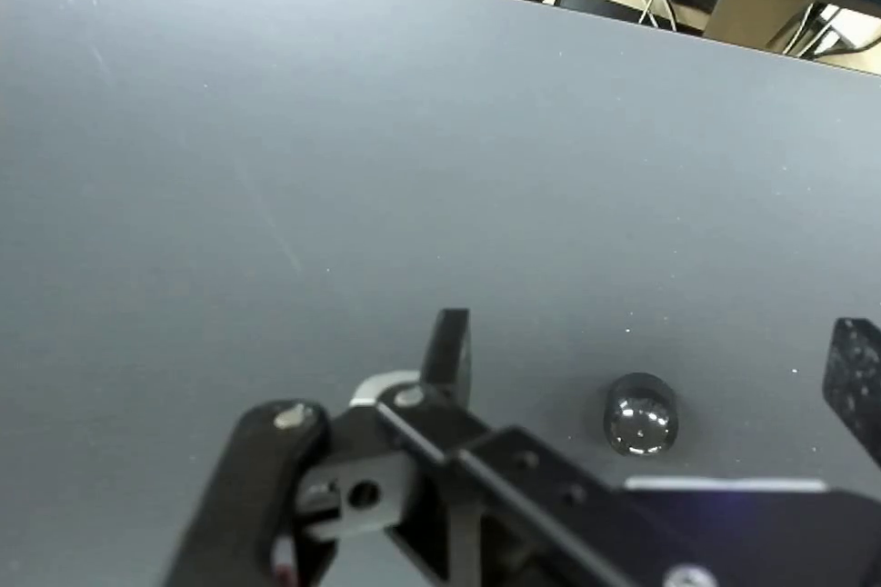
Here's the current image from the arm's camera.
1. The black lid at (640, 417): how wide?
5.0 cm
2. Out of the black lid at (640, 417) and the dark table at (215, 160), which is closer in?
the black lid
